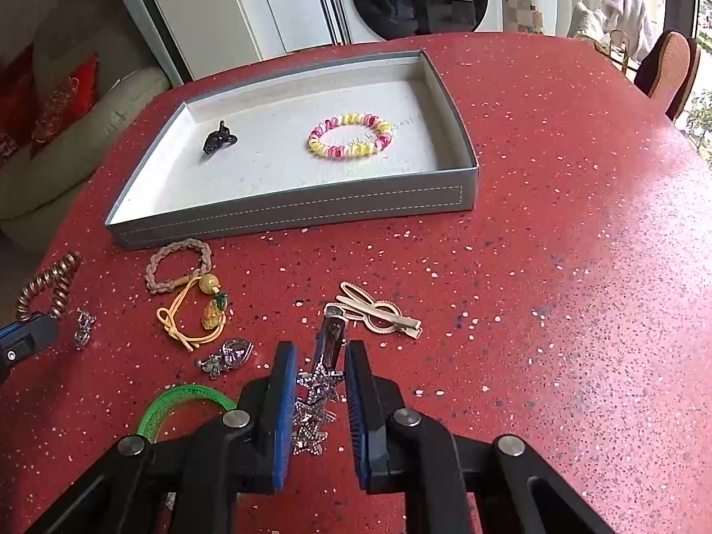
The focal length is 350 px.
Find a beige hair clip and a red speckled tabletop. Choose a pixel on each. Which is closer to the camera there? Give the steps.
Beige hair clip: at (378, 312), depth ≈ 18.8 cm
Red speckled tabletop: at (581, 276), depth ≈ 16.6 cm
Compare the depths: 16.6 < 18.8
Closer: red speckled tabletop
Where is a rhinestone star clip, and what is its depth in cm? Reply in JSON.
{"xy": [319, 402], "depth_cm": 12.1}
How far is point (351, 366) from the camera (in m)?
0.100
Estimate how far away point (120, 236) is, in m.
0.267
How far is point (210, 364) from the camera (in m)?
0.190
